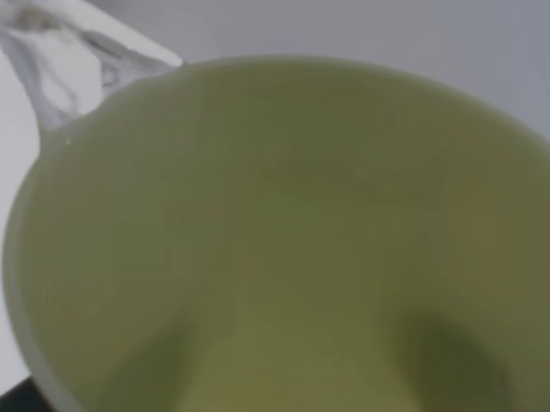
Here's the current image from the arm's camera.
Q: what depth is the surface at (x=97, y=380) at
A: Looks like 10.9 centimeters.
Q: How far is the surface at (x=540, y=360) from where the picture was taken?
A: 9.2 centimeters, roughly.
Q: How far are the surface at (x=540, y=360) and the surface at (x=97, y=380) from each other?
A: Approximately 8.6 centimeters.
